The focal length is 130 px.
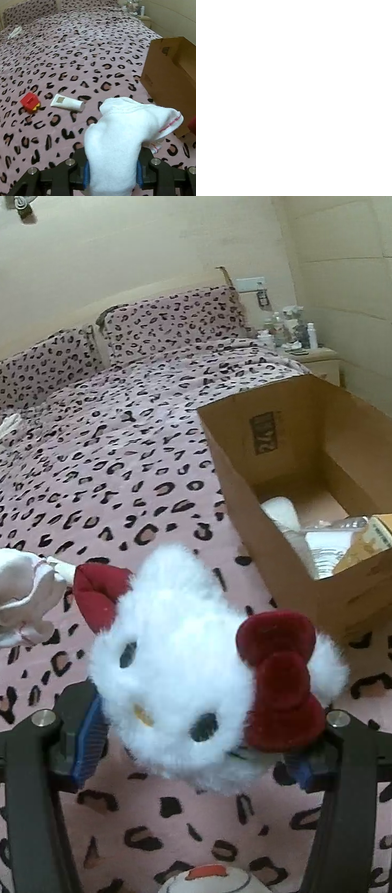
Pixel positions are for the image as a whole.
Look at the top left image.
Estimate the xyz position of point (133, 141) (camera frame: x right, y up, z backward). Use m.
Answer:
(0.023, -0.029, -0.080)

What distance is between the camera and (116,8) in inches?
47.96

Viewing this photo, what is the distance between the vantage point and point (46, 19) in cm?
107.5

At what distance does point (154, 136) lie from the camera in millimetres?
94

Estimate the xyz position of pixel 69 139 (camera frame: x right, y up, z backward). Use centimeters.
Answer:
(-7.6, -10.5, -31.4)

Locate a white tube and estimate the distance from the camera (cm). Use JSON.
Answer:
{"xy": [67, 102], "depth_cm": 36.0}

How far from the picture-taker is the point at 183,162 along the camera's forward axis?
250 millimetres

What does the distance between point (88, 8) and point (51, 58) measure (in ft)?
3.490

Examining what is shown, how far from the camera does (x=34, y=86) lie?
1.474 feet

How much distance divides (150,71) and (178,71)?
4.24 inches

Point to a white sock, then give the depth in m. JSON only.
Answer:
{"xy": [123, 136], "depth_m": 0.083}

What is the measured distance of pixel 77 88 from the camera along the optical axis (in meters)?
0.420

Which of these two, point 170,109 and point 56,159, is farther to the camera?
point 56,159

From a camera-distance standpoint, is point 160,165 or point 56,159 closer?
point 160,165

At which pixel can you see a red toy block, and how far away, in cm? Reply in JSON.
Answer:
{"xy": [30, 102], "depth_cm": 36.1}

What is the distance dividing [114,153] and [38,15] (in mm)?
1757

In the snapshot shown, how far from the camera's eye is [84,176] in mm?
68

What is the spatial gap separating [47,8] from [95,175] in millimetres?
1750

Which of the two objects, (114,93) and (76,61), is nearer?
(114,93)

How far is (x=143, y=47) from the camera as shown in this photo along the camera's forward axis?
582 millimetres
